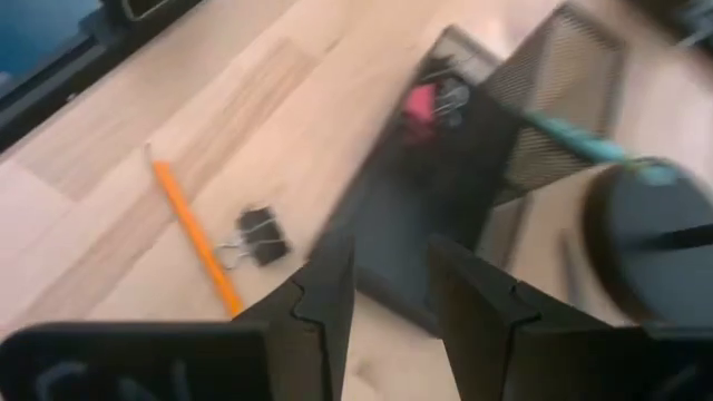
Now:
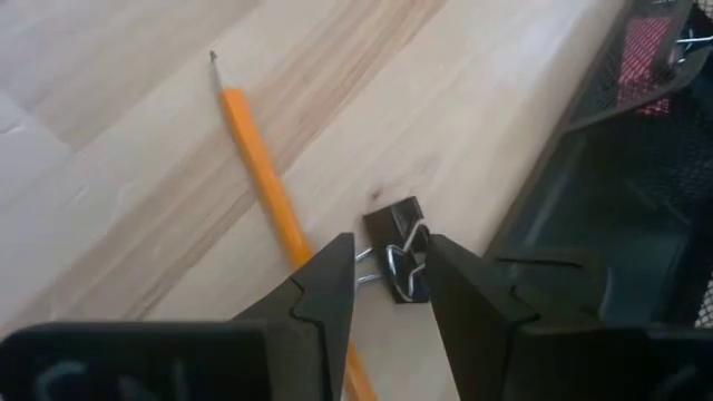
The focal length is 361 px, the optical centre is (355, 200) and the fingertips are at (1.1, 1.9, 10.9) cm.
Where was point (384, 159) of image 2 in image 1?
[252, 188]
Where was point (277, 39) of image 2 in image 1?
[185, 131]
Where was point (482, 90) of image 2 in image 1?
[315, 145]
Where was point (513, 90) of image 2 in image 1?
[335, 143]
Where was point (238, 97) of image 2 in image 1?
[163, 166]
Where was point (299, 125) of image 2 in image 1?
[200, 175]
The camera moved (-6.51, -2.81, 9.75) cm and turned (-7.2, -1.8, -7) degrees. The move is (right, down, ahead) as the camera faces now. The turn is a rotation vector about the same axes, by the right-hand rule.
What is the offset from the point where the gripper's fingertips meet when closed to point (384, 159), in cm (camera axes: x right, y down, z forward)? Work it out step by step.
In image 1: (252, 188)
Lens distortion: small
Without the rotation = (252, 188) rotated by (7.2, 1.8, 7) degrees = (268, 131)
Disparity in x = 268 - 384 = -116 px
Pixels from centre = 268 - 355 = -87 px
Depth = (focal length * move right - pixels from centre * move ahead) / disparity = (361 * (-6.51) - (-87) * 9.75) / (-116) = (-2350.11 - (-848.25)) / (-116) = -1501.86 / (-116) = 12.9 cm
Right of the camera = (x - centre x) * depth / focal length = (384 - 355) * 12.9 / 361 = 1.0 cm
Down from the camera = (y - centre y) * depth / focal length = (159 - 200) * 12.9 / 361 = -1.5 cm
Offset = (right, down, depth) - fingertips = (1.0, -1.5, 12.9) - (1.1, 1.9, 10.9) = (-0.1, -3.4, 2.0) cm
Between the fingers? no
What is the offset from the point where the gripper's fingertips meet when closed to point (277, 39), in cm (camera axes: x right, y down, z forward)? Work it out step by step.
In image 1: (185, 131)
Lens distortion: small
Without the rotation = (185, 131) rotated by (7.2, 1.8, 7) degrees = (205, 64)
Disparity in x = 205 - 277 = -72 px
Pixels from centre = 205 - 355 = -150 px
Depth = (focal length * move right - pixels from centre * move ahead) / disparity = (361 * (-6.51) - (-150) * 9.75) / (-72) = (-2350.11 - (-1462.5)) / (-72) = -887.61 / (-72) = 12.3 cm
Right of the camera = (x - centre x) * depth / focal length = (277 - 355) * 12.3 / 361 = -2.7 cm
Down from the camera = (y - centre y) * depth / focal length = (39 - 200) * 12.3 / 361 = -5.5 cm
Offset = (right, down, depth) - fingertips = (-2.7, -5.5, 12.3) - (1.1, 1.9, 10.9) = (-3.8, -7.4, 1.4) cm
Between the fingers? no
